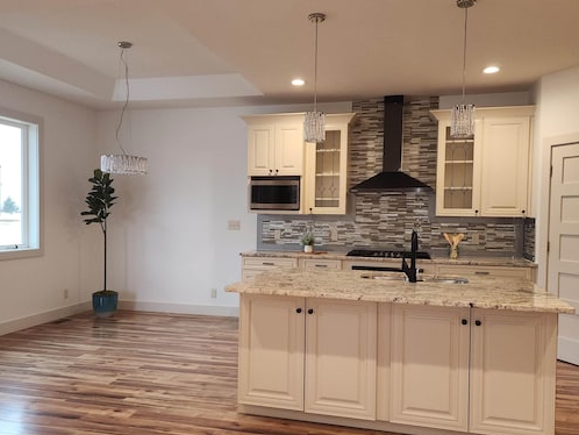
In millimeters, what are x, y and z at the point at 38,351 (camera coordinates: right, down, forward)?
(-2336, 1253, 4459)

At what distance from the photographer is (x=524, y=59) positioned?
13.9ft

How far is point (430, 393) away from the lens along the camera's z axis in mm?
2790

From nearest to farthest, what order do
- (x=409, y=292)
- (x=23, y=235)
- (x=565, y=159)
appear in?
1. (x=409, y=292)
2. (x=565, y=159)
3. (x=23, y=235)

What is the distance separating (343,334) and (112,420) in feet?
5.12

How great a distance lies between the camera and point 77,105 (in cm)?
610

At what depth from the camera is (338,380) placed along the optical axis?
2.93m

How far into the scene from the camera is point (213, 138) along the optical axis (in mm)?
6148

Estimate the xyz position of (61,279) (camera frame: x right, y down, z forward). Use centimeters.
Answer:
(-279, 76, 587)

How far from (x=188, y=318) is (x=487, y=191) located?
3750 millimetres

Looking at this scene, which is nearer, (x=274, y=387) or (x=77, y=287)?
(x=274, y=387)

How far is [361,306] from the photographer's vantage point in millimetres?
2893

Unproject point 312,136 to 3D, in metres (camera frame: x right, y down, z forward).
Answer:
(0.15, -0.54, 3.29)

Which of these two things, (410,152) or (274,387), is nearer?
(274,387)

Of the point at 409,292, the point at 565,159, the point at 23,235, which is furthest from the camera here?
the point at 23,235

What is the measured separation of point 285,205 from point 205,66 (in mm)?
1727

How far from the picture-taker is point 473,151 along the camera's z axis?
202 inches

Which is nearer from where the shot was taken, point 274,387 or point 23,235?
point 274,387

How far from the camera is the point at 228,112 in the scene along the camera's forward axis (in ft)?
20.0

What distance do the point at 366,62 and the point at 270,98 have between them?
5.46 ft

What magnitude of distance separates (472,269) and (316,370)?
2514 millimetres

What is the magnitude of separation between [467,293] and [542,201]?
97.7 inches

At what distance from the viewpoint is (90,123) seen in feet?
20.9
